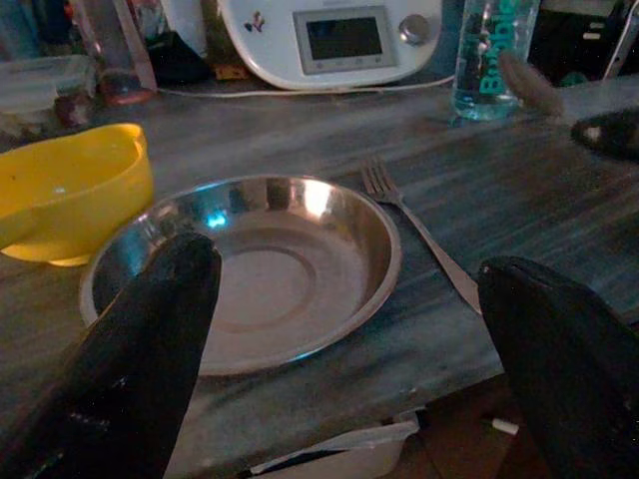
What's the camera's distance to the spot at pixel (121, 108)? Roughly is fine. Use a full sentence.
Relative to the camera, the spot at pixel (121, 108) sits at a depth of 20 inches.
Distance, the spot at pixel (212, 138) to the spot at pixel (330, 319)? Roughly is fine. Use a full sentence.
A string stretched from the spot at pixel (212, 138) to the spot at pixel (330, 319) would measure 11 inches.
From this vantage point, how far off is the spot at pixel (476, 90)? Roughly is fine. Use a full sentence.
Relative to the camera, the spot at pixel (476, 90) sits at a depth of 16 inches.
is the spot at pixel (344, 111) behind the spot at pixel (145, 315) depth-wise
yes
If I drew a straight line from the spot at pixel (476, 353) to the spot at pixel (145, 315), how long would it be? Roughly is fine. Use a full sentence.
The straight-line distance between the spot at pixel (476, 353) and the spot at pixel (145, 315) is 6 inches.
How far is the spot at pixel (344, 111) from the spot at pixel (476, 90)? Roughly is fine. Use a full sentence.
Going straight from the spot at pixel (344, 111) to the spot at pixel (476, 90) covers 6 inches.
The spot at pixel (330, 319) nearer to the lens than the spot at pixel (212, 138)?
yes
